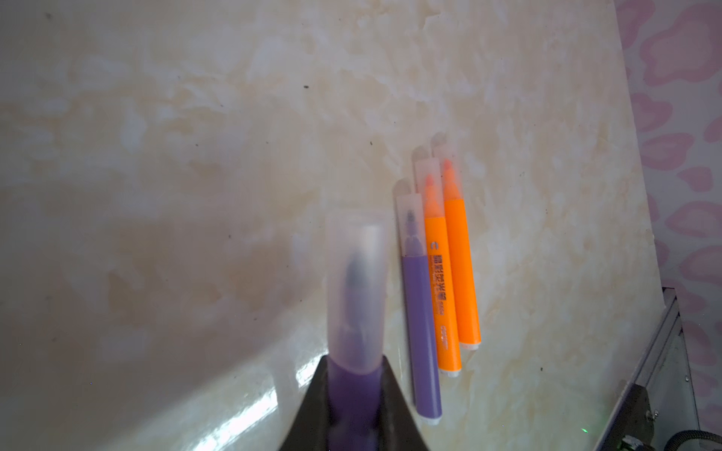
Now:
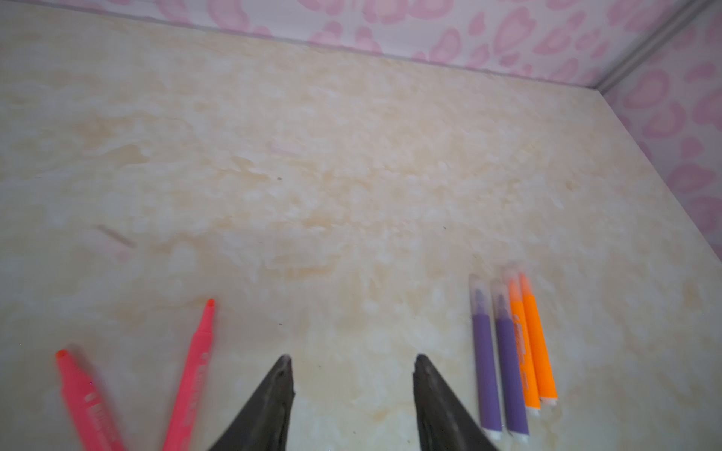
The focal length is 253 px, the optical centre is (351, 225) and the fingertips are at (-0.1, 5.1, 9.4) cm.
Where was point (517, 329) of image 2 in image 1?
[435, 266]
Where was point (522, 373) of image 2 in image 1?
[441, 332]
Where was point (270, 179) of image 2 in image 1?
out of view
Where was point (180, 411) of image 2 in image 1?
out of view
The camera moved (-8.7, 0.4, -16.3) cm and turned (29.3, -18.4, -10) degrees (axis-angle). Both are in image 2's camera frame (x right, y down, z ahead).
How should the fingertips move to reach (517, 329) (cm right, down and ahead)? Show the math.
In image 1: (435, 266)
Lens distortion: small
With the camera's turn undone = (435, 266) rotated by (-29.3, 18.4, 10) degrees = (561, 492)
Parallax in y = 492 - 329 = 163 px
Pixels from centre = 492 - 225 = 267 px
Depth = (focal length · move down - pixels from centre · move ahead) / parallax = (253 · 0.4 - 267 · (-16.3)) / 163 = (101.2 - (-4352.1)) / 163 = 4453.3 / 163 = 27.3 cm
Right of the camera ≈ 17.9 cm
Down from the camera ≈ 10.5 cm
Offset = (right, down, depth) - fingertips = (17.9, 10.5, 27.3) - (-0.1, 5.1, 9.4) = (18.0, 5.4, 17.9) cm
Between the fingers? no
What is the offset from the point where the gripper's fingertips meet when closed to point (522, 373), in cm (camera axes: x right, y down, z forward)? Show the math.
In image 1: (441, 332)
Lens distortion: small
With the camera's turn undone = (441, 332) rotated by (-29.3, 18.4, 10) degrees = (592, 670)
Parallax in y = 670 - 373 = 297 px
Pixels from centre = 670 - 225 = 445 px
Depth = (focal length · move down - pixels from centre · move ahead) / parallax = (253 · 0.4 - 445 · (-16.3)) / 297 = (101.2 - (-7253.5)) / 297 = 7354.7 / 297 = 24.8 cm
Right of the camera ≈ 16.9 cm
Down from the camera ≈ 13.7 cm
Offset = (right, down, depth) - fingertips = (16.9, 13.7, 24.8) - (-0.1, 5.1, 9.4) = (17.0, 8.6, 15.4) cm
Between the fingers? no
